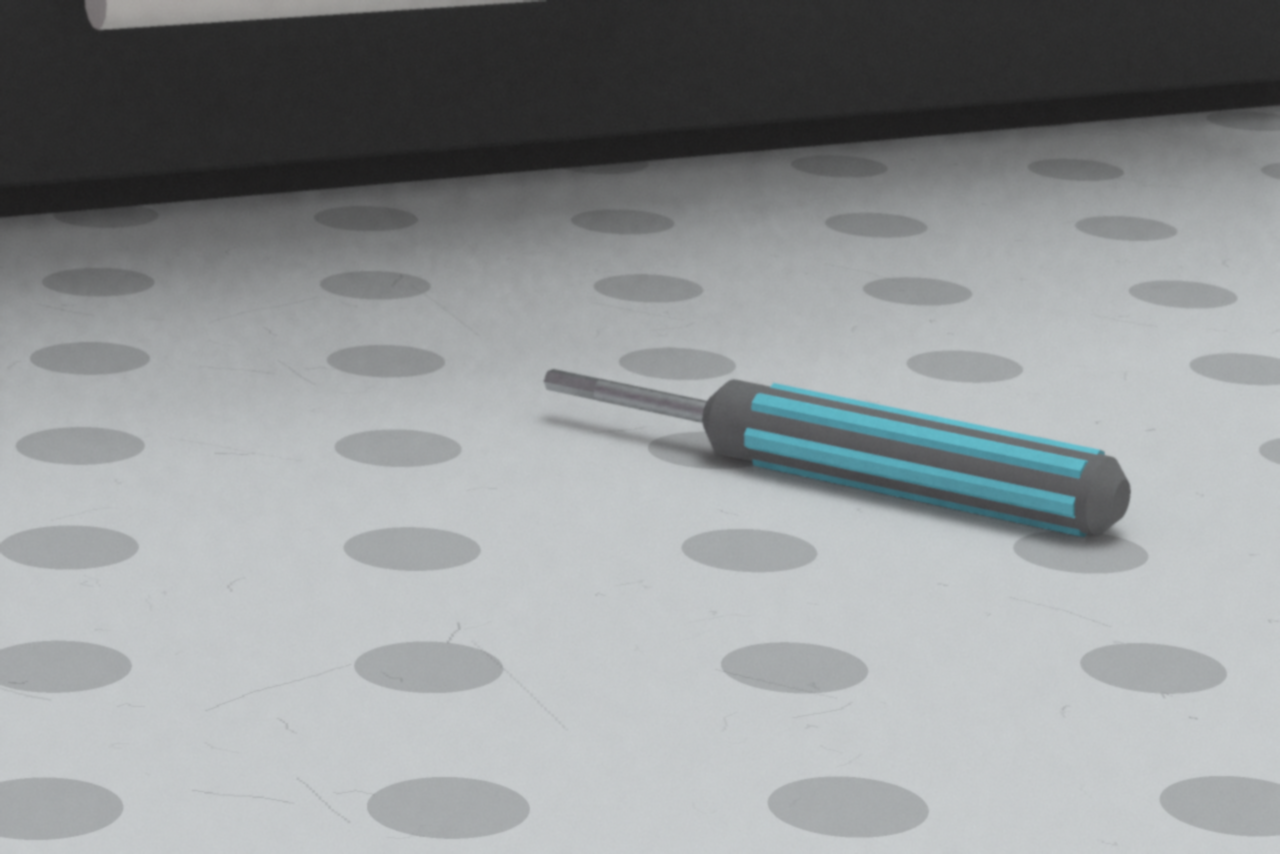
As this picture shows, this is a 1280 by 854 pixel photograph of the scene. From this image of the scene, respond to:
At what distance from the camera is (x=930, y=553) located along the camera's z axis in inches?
24.26

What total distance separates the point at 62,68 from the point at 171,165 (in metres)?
0.03

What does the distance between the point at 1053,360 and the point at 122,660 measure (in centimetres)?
22.2

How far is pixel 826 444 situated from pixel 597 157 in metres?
0.22

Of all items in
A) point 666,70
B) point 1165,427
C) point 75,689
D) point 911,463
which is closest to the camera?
point 75,689

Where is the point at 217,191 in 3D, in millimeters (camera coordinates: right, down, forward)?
(-84, -47, 813)

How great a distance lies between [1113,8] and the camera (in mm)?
892

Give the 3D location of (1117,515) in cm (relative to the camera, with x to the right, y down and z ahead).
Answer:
(7.3, 1.4, 62.3)

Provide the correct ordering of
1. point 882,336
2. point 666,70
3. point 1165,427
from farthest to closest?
1. point 666,70
2. point 882,336
3. point 1165,427

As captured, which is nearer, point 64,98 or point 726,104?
point 64,98

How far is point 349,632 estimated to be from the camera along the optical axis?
0.57 meters

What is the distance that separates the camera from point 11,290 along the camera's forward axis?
74.1 cm

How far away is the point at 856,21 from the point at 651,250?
0.329ft

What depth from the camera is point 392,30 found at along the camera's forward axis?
0.81 metres

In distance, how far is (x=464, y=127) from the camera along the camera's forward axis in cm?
82.2

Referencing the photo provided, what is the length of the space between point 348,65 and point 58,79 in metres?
0.06

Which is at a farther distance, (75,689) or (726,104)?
(726,104)

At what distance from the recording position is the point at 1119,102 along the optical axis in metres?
0.92

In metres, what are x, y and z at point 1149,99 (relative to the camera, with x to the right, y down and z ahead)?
(0.115, -0.074, 0.919)

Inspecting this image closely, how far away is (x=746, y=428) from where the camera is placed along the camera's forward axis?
2.130 feet

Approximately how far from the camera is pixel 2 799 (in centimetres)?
50.9

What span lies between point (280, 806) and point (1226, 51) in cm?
45.6
